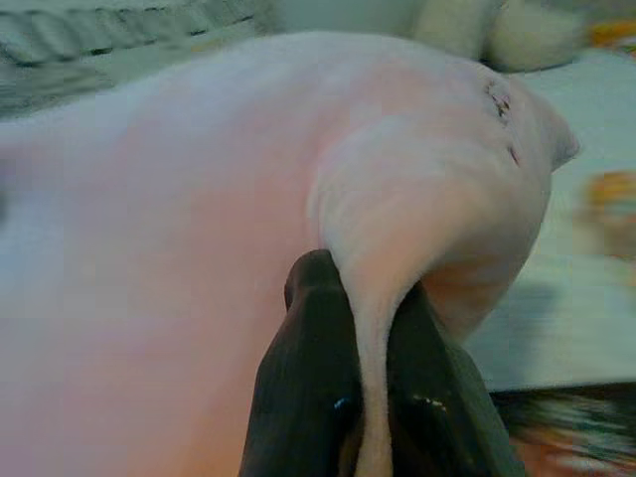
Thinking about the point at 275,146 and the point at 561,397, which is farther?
the point at 561,397

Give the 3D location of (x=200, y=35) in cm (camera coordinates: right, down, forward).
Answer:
(-20.8, -36.5, 73.1)

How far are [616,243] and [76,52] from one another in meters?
0.614

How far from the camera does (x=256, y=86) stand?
0.456 feet

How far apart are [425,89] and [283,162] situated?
55 mm

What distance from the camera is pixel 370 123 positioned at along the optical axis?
0.402 feet

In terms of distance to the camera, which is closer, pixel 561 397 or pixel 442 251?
pixel 442 251

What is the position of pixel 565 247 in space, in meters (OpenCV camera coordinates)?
(0.263, 0.012, 0.420)

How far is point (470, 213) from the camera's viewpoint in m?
0.083

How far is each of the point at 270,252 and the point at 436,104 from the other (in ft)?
0.234

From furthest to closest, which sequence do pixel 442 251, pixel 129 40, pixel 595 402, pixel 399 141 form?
pixel 129 40, pixel 595 402, pixel 399 141, pixel 442 251

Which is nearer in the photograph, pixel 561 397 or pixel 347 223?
pixel 347 223

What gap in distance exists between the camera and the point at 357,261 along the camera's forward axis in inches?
2.79

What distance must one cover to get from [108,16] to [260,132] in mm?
558

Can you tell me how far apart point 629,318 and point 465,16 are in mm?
824

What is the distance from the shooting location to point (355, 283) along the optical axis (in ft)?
0.221

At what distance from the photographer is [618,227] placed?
384mm

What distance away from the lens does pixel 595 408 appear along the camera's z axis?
0.889ft

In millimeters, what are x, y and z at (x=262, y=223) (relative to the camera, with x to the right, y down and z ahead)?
(-15, -4, 117)

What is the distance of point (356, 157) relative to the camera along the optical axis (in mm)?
108

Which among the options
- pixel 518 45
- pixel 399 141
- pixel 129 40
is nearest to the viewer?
pixel 399 141

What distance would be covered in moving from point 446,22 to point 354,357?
106.2cm

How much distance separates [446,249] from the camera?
78mm
